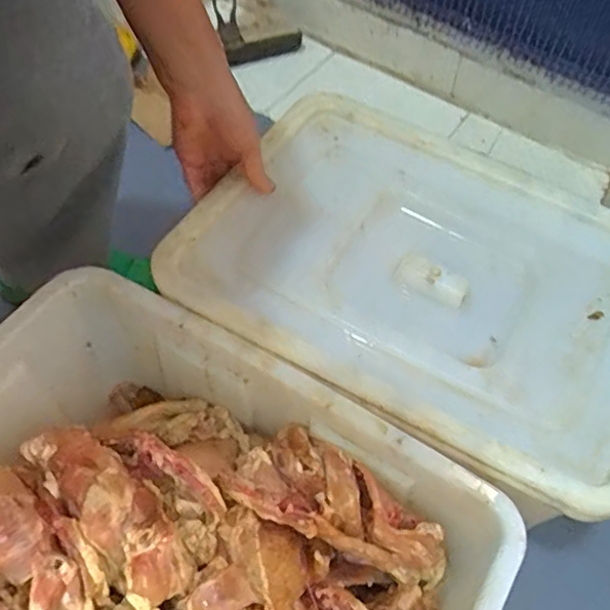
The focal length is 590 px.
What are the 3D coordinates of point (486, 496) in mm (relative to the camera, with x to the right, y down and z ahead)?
(146, 155, 450)

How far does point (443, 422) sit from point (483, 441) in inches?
1.43

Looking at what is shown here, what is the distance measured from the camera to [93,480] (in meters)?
0.473

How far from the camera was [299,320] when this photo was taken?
0.554m

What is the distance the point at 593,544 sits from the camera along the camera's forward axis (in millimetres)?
668

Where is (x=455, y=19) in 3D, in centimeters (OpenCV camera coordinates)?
(26.6, -49.1, 107.4)

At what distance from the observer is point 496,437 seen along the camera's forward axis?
0.484 meters

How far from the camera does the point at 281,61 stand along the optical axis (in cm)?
121.1

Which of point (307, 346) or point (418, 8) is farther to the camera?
point (418, 8)

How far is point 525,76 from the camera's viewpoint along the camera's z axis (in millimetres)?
1050

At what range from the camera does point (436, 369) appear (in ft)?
1.768

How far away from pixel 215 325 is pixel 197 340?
23 mm

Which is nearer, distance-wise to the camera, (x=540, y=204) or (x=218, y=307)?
(x=218, y=307)

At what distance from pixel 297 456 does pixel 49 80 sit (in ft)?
1.130

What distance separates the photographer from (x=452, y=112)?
1112 mm

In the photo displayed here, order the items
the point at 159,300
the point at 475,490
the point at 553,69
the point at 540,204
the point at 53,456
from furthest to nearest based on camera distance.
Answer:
the point at 553,69 > the point at 540,204 > the point at 159,300 > the point at 53,456 > the point at 475,490

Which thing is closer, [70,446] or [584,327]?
[70,446]

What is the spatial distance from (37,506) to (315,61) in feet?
3.267

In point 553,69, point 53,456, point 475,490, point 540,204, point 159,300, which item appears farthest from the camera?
point 553,69

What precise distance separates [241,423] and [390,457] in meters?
0.167

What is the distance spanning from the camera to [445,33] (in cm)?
107.7

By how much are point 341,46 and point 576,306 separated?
2.635 feet

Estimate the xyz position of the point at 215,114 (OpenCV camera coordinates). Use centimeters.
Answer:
(-8.1, -17.2, 57.1)
